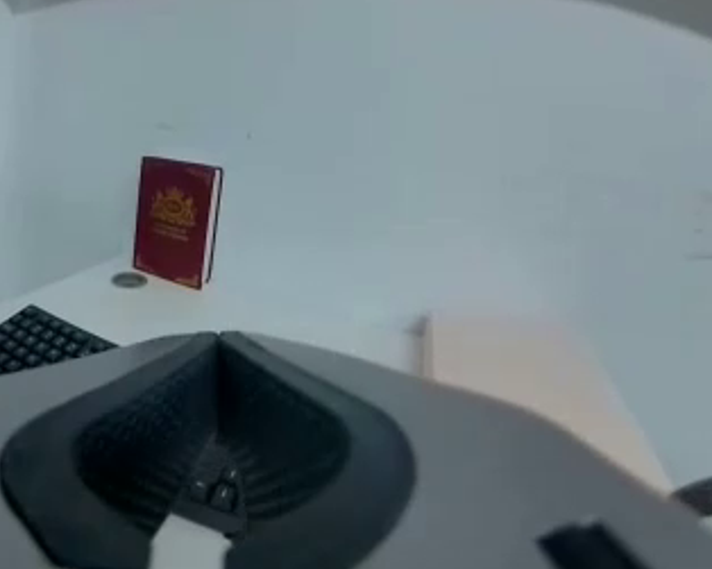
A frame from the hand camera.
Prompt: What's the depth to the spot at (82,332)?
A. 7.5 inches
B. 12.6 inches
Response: B.

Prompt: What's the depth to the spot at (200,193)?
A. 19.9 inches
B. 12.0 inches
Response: A.

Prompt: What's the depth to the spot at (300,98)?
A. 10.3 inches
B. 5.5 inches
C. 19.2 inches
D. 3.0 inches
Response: C.

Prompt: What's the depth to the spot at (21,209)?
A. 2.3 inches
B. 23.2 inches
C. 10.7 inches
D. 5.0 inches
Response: B.

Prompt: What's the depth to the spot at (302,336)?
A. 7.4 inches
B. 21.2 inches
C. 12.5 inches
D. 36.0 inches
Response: B.

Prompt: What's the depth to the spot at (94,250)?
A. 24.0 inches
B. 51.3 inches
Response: A.

